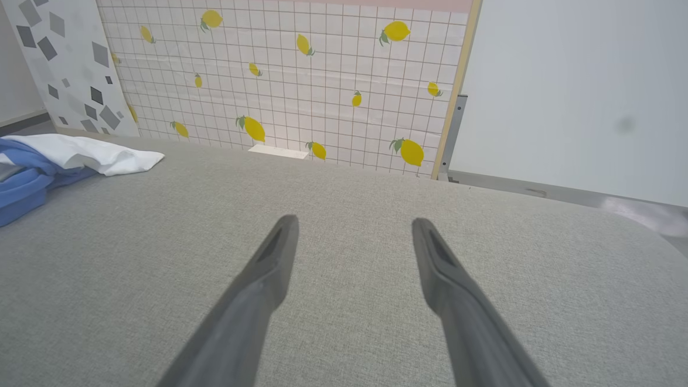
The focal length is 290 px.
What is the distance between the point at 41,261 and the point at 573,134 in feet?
4.440

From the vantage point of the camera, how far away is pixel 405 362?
0.744 feet

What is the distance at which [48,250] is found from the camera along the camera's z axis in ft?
1.010

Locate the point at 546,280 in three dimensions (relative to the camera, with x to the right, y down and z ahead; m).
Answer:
(0.219, 0.094, 0.306)

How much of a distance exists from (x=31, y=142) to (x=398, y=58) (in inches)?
32.21

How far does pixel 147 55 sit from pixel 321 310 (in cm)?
119.9

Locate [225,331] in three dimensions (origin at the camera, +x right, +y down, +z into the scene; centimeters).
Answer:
(-2.7, 3.1, 6.5)

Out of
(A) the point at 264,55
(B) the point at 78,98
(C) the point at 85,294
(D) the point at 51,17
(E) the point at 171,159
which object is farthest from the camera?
(B) the point at 78,98

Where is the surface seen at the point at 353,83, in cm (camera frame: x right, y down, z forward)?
(3.0, -34.7, 91.6)

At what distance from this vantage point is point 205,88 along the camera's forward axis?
3.440 feet

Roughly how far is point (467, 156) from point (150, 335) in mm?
1127

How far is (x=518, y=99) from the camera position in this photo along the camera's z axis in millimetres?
981

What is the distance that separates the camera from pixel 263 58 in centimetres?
94.3

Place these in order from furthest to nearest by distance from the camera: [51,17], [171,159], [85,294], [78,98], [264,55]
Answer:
[78,98] > [51,17] > [264,55] > [171,159] > [85,294]

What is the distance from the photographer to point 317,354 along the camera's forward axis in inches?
9.11

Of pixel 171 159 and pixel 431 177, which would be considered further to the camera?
pixel 431 177

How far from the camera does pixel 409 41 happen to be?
0.820m

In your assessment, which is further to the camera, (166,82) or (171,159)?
(166,82)

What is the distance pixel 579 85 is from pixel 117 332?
49.70 inches

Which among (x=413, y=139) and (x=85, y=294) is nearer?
(x=85, y=294)

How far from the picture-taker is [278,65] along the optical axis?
3.096 feet

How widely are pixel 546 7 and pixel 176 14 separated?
3.778ft

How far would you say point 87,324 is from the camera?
0.244 metres
